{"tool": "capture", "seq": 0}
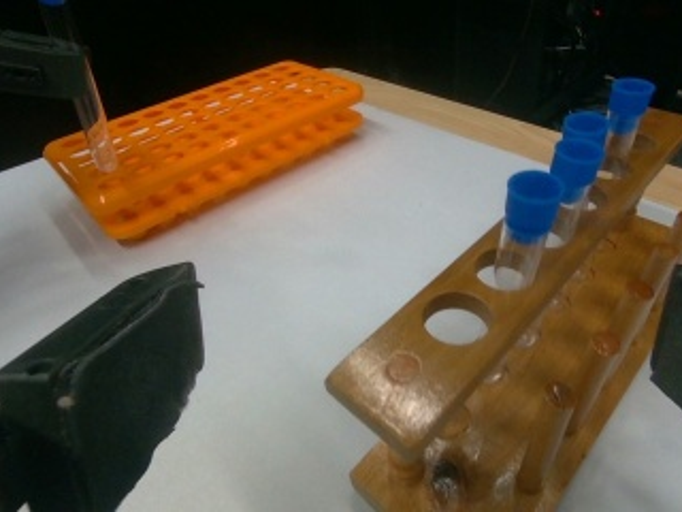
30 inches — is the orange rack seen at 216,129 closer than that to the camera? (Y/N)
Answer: Y
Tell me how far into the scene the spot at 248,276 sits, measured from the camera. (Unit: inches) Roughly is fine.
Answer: ~12 inches
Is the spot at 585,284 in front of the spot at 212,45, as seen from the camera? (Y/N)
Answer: Y
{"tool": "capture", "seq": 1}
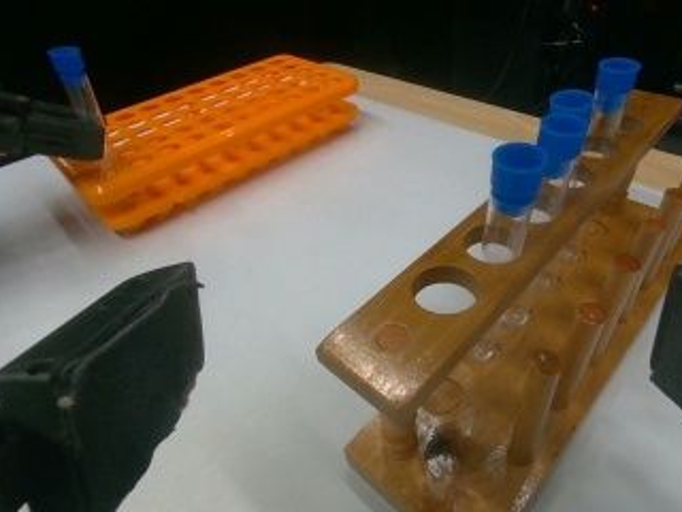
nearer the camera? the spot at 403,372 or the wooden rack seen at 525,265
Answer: the spot at 403,372
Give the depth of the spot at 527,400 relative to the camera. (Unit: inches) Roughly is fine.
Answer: ~6 inches
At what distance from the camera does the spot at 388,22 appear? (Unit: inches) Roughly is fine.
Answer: ~58 inches
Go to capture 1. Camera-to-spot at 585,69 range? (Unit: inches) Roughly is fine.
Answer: ~68 inches
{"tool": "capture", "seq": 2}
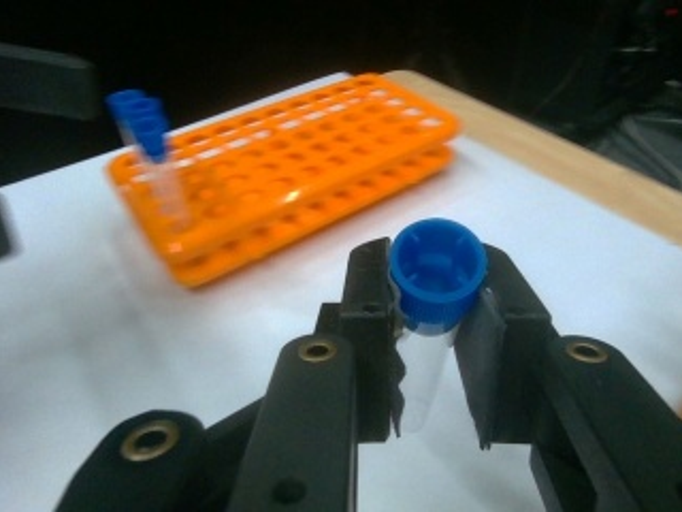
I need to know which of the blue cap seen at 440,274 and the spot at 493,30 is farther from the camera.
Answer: the spot at 493,30
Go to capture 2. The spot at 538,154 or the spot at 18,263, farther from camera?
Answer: the spot at 538,154
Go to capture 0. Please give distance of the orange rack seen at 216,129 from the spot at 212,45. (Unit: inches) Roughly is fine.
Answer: ~36 inches
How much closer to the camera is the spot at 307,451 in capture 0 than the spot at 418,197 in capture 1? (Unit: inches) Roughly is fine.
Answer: 5 inches
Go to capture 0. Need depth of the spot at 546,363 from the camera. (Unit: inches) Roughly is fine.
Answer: ~8 inches
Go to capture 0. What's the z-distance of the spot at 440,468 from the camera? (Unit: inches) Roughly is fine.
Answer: ~7 inches
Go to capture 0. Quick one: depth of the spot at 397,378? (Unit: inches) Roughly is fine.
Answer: ~5 inches
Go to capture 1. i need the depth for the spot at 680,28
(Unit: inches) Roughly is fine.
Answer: ~49 inches
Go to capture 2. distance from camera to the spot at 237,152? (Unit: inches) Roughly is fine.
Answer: ~13 inches
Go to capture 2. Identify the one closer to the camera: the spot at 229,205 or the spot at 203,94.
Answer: the spot at 229,205
